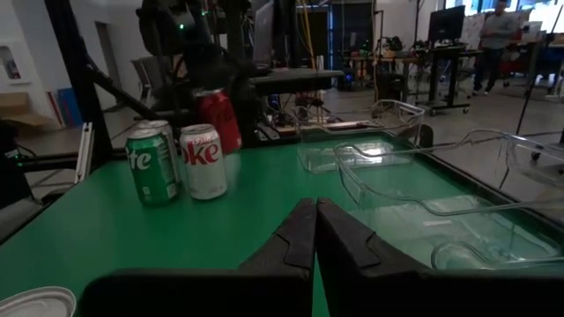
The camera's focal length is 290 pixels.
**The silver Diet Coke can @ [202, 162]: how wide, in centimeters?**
Approximately 6.2 centimeters.

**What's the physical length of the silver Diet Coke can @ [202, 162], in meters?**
Approximately 0.127 meters.

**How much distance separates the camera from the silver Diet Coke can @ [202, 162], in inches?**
Approximately 18.0 inches.

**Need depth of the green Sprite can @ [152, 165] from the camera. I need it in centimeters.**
Approximately 45.5 centimeters.

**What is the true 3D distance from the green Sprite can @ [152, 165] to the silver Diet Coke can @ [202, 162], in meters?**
Approximately 0.080 meters.

